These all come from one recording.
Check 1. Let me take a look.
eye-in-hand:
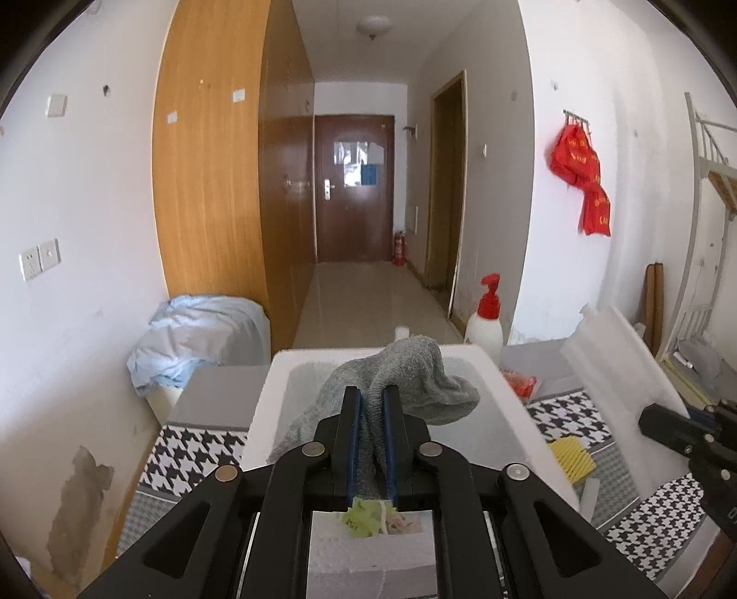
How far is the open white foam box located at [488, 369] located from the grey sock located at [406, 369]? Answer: The distance from the open white foam box located at [488, 369] to the grey sock located at [406, 369] is 11.7 cm.
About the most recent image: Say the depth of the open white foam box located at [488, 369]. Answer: The distance from the camera to the open white foam box located at [488, 369] is 20.9 cm.
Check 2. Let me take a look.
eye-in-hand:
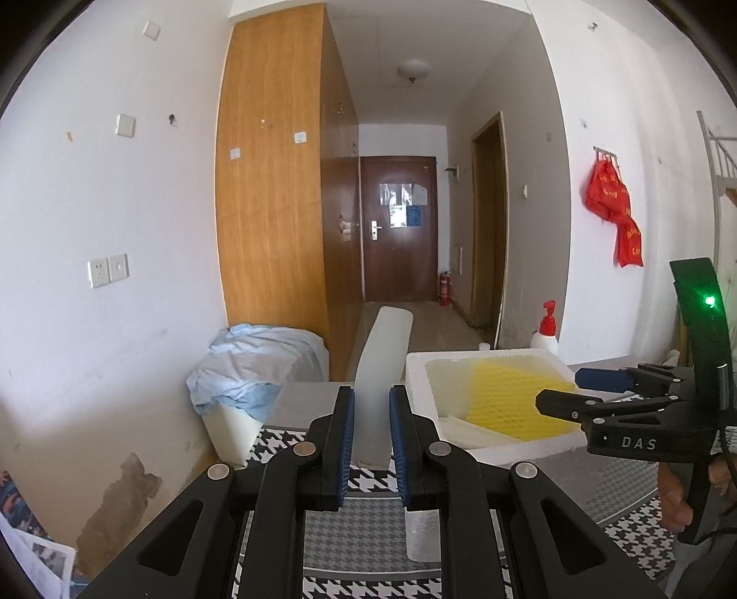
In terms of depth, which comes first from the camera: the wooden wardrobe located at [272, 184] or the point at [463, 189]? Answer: Of the two, the wooden wardrobe located at [272, 184] and the point at [463, 189], the one nearest the camera is the wooden wardrobe located at [272, 184].
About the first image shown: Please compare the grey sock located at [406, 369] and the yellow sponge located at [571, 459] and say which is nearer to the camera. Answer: Between the grey sock located at [406, 369] and the yellow sponge located at [571, 459], the lens is nearest to the grey sock.
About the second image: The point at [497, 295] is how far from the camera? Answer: Measured from the camera, the point at [497, 295] is 232.0 cm away.
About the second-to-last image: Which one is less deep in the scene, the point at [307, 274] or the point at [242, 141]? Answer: The nearer to the camera, of the point at [307, 274] and the point at [242, 141], is the point at [242, 141].
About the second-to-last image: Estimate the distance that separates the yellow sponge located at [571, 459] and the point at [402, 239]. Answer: Taking depth into account, the yellow sponge located at [571, 459] and the point at [402, 239] are 352.5 cm apart.
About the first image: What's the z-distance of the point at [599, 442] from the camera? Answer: Relative to the camera, the point at [599, 442] sits at a depth of 28.6 cm.
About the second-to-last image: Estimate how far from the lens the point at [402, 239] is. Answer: The picture puts the point at [402, 239] at a depth of 356.1 cm.
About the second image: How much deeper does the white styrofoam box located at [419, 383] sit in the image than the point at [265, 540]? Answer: The distance from the camera to the white styrofoam box located at [419, 383] exceeds that to the point at [265, 540] by 21.1 cm.
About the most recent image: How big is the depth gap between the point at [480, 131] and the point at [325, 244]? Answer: Compared with the point at [325, 244], the point at [480, 131] is farther from the lens by 69.1 cm.
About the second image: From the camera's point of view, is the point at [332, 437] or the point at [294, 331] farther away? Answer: Of the point at [294, 331] and the point at [332, 437], the more distant from the viewpoint is the point at [294, 331].
